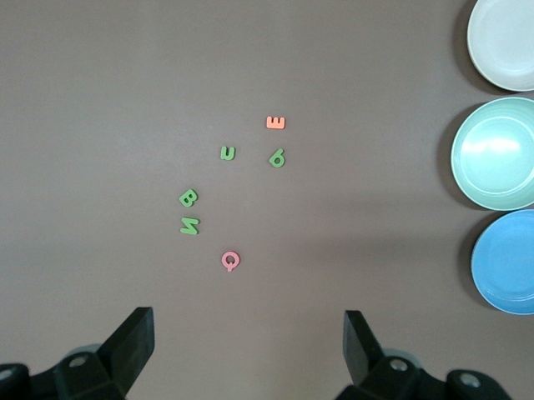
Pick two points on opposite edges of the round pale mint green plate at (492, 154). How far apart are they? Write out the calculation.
Actual span ≈ 18.9 cm
Edges: (492, 101), (492, 208)
Span in pixels = 208 − 101 = 107 px
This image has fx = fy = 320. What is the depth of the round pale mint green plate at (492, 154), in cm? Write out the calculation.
Distance = focal length × actual span ÷ span in pixels = 320 × 18.9 ÷ 107 = 56.5 cm
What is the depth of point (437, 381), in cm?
10.5
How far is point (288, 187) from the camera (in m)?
0.60
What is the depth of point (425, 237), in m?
0.61
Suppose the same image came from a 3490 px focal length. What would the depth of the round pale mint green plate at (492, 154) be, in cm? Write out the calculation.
Distance = focal length × actual span ÷ span in pixels = 3490 × 18.9 ÷ 107 = 616.5 cm
